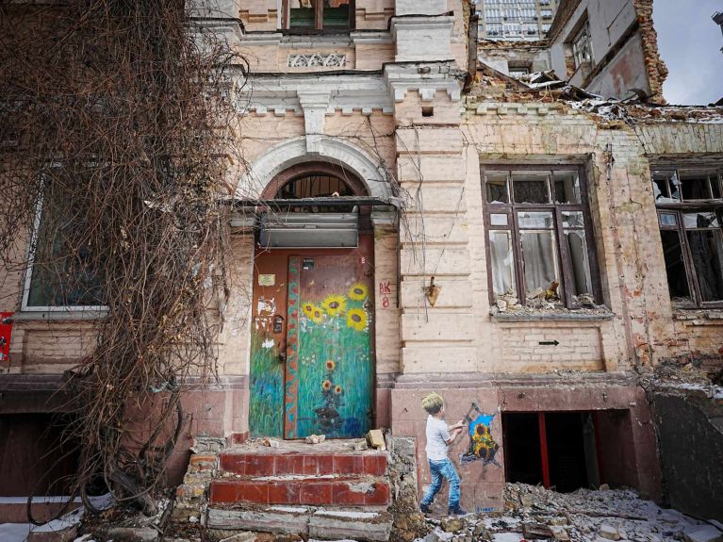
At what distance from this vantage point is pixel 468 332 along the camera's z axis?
506 centimetres

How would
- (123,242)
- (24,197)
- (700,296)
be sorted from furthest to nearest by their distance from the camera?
(700,296) → (24,197) → (123,242)

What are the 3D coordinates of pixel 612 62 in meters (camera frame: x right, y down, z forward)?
(5.48, -4.56, 9.12)

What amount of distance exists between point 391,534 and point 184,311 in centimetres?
313

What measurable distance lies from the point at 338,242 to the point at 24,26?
5357 mm

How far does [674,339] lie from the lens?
226 inches

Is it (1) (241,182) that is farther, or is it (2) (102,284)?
(1) (241,182)

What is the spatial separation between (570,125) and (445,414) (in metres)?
4.55

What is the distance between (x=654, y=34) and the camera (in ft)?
26.6

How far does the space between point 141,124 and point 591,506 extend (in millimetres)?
6773

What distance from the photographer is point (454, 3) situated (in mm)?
6332

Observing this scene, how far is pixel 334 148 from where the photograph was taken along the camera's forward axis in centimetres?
584

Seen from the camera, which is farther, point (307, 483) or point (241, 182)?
point (241, 182)

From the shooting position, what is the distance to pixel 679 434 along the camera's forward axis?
486cm

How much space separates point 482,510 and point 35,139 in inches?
261

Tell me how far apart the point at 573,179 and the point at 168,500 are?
6.87m

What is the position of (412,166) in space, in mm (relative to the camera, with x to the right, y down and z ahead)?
(664, -1365, 5438)

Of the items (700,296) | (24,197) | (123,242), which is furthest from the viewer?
(700,296)

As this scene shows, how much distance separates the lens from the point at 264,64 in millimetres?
5996

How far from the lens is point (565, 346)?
5660 mm

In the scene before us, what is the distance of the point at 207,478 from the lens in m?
4.54

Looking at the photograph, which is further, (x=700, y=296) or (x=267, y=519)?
(x=700, y=296)

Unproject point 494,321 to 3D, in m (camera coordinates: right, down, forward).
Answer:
(1.81, 0.69, 5.68)
